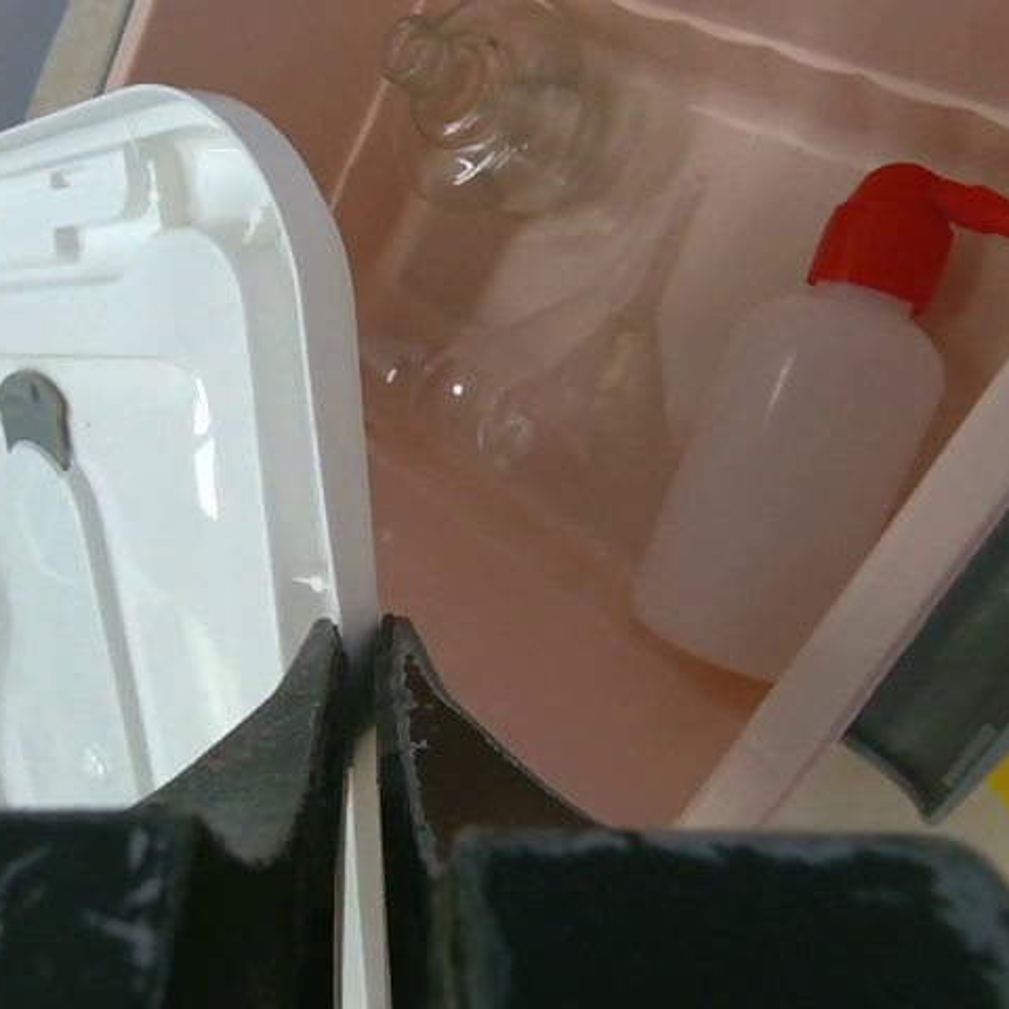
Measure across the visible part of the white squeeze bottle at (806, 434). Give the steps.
Actual size ≈ 14.8 cm
Endpoints: (665, 635), (981, 187)
Size in pixels = √((981 - 665)² + (635 - 187)²) = 548 px
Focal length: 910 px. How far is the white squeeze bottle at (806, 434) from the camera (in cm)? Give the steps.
Distance from the camera = focal length × actual size / size in pixels = 910 × 14.8 / 548 = 24.6 cm
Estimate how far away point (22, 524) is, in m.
0.219
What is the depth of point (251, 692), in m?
0.175
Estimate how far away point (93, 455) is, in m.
0.190
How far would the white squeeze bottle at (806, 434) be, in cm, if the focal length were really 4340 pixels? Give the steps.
Distance from the camera = focal length × actual size / size in pixels = 4340 × 14.8 / 548 = 117.2 cm
